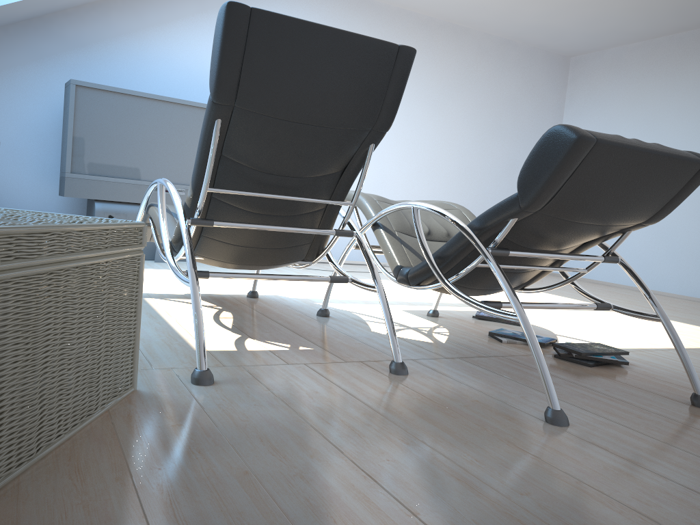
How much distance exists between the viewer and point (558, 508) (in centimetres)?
132

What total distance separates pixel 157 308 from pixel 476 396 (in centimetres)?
180

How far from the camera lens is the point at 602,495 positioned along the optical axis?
1.41 metres

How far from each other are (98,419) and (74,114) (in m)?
4.06

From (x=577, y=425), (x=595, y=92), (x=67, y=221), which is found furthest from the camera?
(x=595, y=92)

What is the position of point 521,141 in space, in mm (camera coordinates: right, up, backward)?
(2233, 1583, -7907)

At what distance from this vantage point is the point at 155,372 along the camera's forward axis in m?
2.04

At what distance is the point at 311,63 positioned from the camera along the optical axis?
214 centimetres

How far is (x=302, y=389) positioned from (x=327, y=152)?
948mm

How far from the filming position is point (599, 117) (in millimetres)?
7682

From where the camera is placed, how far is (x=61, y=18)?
530 cm

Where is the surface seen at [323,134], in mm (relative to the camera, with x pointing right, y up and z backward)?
(-101, 491, -2322)

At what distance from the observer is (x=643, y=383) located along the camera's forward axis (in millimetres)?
2559

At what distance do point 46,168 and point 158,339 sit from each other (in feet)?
11.9

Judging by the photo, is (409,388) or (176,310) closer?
(409,388)

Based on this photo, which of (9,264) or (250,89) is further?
(250,89)

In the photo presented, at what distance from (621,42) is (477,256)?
20.1ft

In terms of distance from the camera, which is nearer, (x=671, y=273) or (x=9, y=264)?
(x=9, y=264)

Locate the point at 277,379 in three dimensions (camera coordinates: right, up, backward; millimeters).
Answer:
(-252, -404, -2099)

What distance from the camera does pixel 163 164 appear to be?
5.38 meters

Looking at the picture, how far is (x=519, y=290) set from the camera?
3.03 meters

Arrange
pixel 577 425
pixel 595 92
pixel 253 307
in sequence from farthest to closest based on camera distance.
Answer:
pixel 595 92
pixel 253 307
pixel 577 425

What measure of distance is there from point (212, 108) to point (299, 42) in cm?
38
